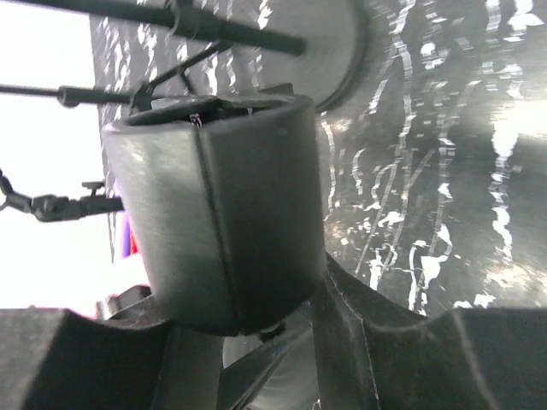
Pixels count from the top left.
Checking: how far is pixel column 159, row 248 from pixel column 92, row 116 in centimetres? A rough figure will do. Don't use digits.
Seventy-seven centimetres

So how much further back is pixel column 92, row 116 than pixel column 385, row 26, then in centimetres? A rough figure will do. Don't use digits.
Forty-six centimetres

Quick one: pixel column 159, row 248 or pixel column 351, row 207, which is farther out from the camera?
Pixel column 351, row 207

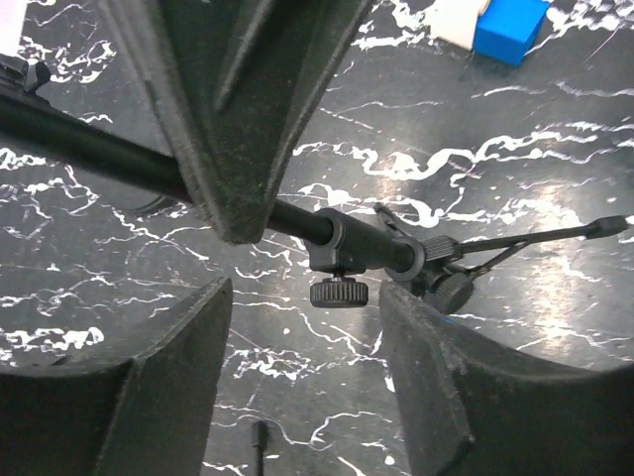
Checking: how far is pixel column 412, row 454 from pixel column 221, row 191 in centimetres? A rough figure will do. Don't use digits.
Nine centimetres

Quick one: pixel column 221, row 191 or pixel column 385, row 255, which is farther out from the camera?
Pixel column 385, row 255

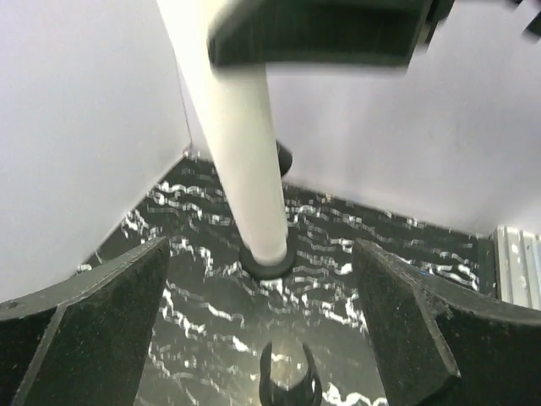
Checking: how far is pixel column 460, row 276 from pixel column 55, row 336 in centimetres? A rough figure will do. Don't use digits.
Sixty-nine centimetres

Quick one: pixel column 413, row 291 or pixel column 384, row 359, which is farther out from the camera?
Pixel column 384, row 359

